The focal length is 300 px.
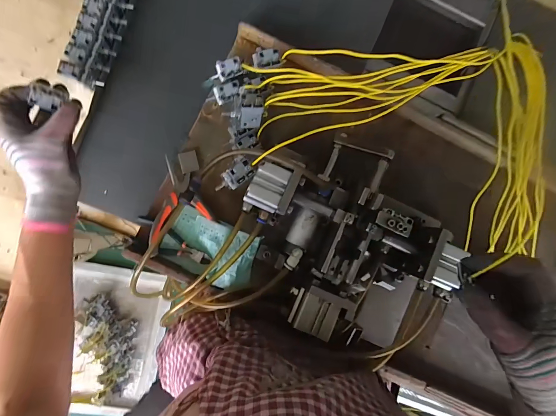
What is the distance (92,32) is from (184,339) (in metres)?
0.46

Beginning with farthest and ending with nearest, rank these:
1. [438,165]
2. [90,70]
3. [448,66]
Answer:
1. [438,165]
2. [90,70]
3. [448,66]

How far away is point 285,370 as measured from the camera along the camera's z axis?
1.118 feet

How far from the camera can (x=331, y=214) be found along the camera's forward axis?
412 mm

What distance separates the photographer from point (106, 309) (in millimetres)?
1090

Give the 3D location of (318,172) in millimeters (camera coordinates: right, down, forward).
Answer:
(60, -55, 449)

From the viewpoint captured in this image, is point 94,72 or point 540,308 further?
point 94,72

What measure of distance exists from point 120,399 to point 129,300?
335mm

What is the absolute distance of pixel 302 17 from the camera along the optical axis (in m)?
0.52

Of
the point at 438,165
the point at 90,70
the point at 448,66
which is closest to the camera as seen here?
the point at 448,66

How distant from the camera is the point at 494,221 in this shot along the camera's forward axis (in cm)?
42.5

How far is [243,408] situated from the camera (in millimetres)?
238

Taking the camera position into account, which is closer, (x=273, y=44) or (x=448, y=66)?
(x=448, y=66)

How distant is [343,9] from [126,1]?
35.0 centimetres

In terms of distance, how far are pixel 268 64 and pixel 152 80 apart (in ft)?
0.70

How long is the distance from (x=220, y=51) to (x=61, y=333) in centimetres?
48.1

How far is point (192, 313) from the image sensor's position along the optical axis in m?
0.47

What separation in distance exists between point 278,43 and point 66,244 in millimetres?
407

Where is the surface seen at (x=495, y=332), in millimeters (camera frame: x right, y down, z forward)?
(192, 109, 274)

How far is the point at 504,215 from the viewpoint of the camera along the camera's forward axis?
1.364 feet

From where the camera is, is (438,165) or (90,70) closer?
(90,70)

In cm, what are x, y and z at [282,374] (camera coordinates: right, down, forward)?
(0.5, 17.9, 33.2)

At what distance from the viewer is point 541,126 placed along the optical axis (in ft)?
1.16
